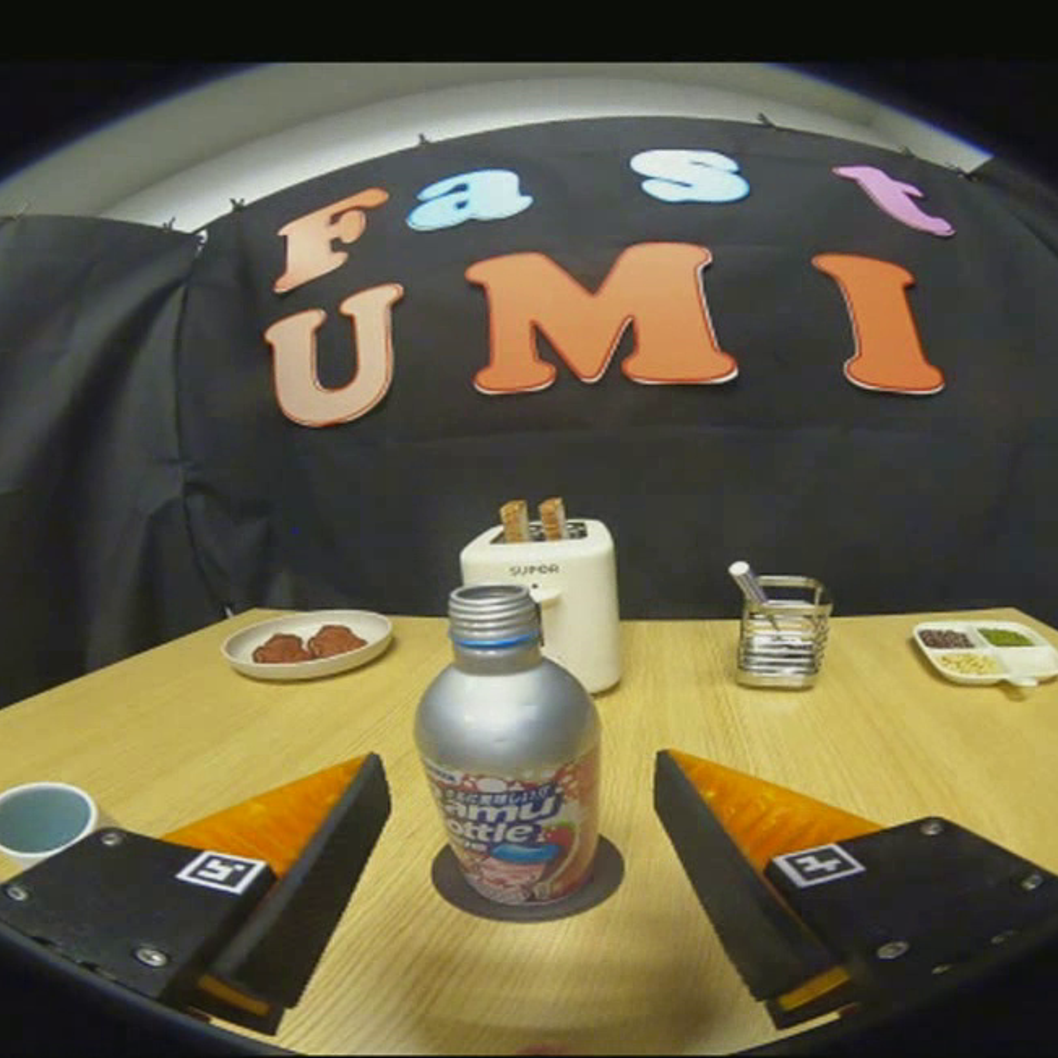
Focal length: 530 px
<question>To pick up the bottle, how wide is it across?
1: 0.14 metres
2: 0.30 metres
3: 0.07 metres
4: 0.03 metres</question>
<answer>3: 0.07 metres</answer>
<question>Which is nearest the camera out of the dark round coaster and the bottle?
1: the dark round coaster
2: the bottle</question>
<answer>2: the bottle</answer>
